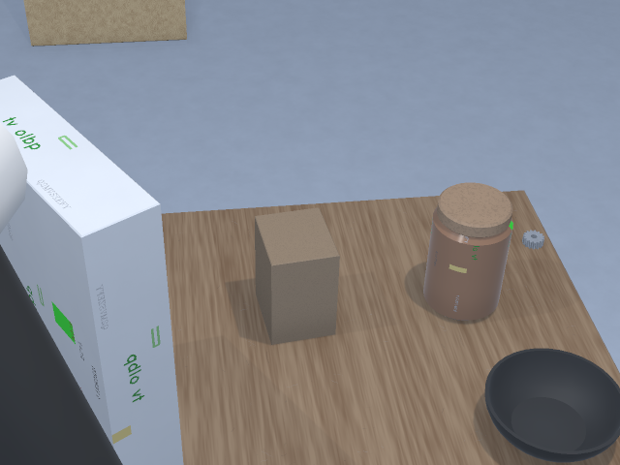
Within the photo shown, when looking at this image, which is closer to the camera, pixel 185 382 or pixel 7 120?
pixel 7 120

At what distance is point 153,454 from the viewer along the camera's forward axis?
0.71m

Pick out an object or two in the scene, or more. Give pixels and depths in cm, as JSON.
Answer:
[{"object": "gear", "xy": [533, 239], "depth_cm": 104.0}, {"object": "box", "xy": [296, 275], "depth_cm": 87.4}]

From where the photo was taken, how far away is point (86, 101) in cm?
271.0

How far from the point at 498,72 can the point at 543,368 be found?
2.13 metres

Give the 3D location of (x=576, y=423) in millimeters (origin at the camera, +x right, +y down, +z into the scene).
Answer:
(230, 165, 849)

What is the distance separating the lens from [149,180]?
95.46 inches

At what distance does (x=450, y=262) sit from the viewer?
2.976ft

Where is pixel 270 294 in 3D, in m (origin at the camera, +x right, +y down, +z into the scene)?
(-0.035, 0.056, 0.885)

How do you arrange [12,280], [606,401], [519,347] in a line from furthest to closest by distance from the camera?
[519,347], [606,401], [12,280]

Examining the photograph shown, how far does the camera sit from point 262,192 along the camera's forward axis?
2.40 m

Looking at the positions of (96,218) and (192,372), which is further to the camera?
(192,372)

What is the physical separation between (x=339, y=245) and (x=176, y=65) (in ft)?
6.41

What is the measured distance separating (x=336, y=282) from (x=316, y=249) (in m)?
0.04

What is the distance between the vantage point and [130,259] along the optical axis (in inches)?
23.57

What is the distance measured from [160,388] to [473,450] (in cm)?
29.2

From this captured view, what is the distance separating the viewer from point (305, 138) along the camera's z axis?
2.59 meters

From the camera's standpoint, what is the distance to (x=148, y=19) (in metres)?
2.94
